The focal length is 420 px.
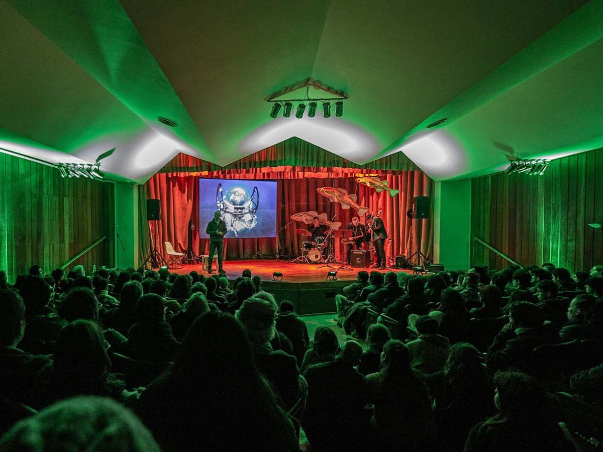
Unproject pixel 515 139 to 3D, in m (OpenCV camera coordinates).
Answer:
(3.73, -1.51, 7.42)

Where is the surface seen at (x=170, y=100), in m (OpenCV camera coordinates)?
(-1.54, -1.47, 4.80)

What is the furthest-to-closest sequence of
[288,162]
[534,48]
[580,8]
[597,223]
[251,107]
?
[288,162] > [597,223] > [251,107] > [534,48] > [580,8]

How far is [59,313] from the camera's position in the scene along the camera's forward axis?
2534 millimetres

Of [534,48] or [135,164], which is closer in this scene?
[534,48]

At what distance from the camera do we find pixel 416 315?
4128mm

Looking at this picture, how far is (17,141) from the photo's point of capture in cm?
599

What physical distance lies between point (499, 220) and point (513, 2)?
799cm

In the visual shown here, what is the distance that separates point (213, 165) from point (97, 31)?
7.05 m

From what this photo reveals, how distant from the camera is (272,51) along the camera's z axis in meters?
4.58

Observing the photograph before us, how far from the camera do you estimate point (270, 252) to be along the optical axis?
14.1 m

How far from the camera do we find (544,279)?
480 cm

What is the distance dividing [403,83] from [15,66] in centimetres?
430

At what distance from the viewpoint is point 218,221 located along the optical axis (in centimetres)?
1009

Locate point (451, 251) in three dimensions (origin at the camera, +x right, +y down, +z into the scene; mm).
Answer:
(4000, 678, 11259)

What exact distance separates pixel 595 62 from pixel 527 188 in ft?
16.4

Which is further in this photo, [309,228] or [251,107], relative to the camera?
[309,228]

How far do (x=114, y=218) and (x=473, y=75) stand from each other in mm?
9227

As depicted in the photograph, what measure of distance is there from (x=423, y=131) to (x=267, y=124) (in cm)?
287

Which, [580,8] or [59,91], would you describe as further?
[59,91]

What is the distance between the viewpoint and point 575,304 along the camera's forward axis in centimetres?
304

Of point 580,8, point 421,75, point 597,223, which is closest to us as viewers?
point 580,8

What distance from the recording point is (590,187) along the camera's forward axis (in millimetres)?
7876
